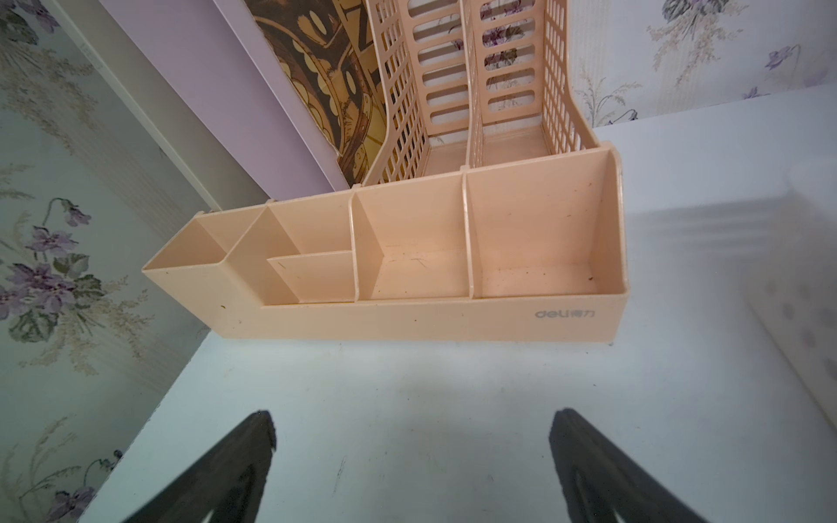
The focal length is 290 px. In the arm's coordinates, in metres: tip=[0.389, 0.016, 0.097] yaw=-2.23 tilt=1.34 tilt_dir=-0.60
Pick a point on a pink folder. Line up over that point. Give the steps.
Pink folder: pixel (236, 90)
Going straight down, the gripper lands at: (458, 497)
Offset right in the image: about -0.098 m
Offset up in the image: about 0.173 m
Image right, in the arm's axes = (cos(yaw), sin(yaw)) = (cos(-2.23), sin(-2.23)) = (-0.612, -0.790)
Image up, in the arm's axes = (-sin(yaw), cos(yaw)) = (0.790, -0.612)
Move = offset right * image right + offset up * image up = -0.098 * (-0.612, -0.790) + 0.173 * (0.790, -0.612) = (0.197, -0.028) m
New position = tip + move = (0.389, 0.016) + (0.197, -0.028) = (0.586, -0.012) m
Distance to move = sqrt(0.197^2 + (-0.028)^2) = 0.199 m
Lined up to begin with (within 0.02 m)? 0.199 >= 0.02, so no
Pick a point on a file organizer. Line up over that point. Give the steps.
File organizer: pixel (452, 312)
Going straight down, the gripper lands at: (458, 497)
Offset right in the image: about 0.012 m, after correcting for the viewing angle (in raw pixels, the point is left of the landing spot)
Offset up in the image: about 0.080 m
Image right, in the arm's axes = (cos(yaw), sin(yaw)) = (cos(-2.23), sin(-2.23)) = (-0.612, -0.790)
Image up, in the arm's axes = (-sin(yaw), cos(yaw)) = (0.790, -0.612)
Move = offset right * image right + offset up * image up = 0.012 * (-0.612, -0.790) + 0.080 * (0.790, -0.612) = (0.056, -0.058) m
New position = tip + move = (0.389, 0.016) + (0.056, -0.058) = (0.445, -0.042) m
Distance to move = sqrt(0.056^2 + (-0.058)^2) = 0.081 m
Lined up to begin with (within 0.02 m)? 0.081 >= 0.02, so no
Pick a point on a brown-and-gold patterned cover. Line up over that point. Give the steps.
Brown-and-gold patterned cover: pixel (335, 76)
Going straight down, the gripper lands at: (458, 497)
Offset right in the image: about -0.051 m
Offset up in the image: about 0.246 m
Image right, in the arm's axes = (cos(yaw), sin(yaw)) = (cos(-2.23), sin(-2.23)) = (-0.612, -0.790)
Image up, in the arm's axes = (-sin(yaw), cos(yaw)) = (0.790, -0.612)
Move = offset right * image right + offset up * image up = -0.051 * (-0.612, -0.790) + 0.246 * (0.790, -0.612) = (0.226, -0.110) m
New position = tip + move = (0.389, 0.016) + (0.226, -0.110) = (0.615, -0.094) m
Distance to move = sqrt(0.226^2 + (-0.110)^2) = 0.251 m
Lined up to begin with (within 0.02 m)? 0.251 >= 0.02, so no
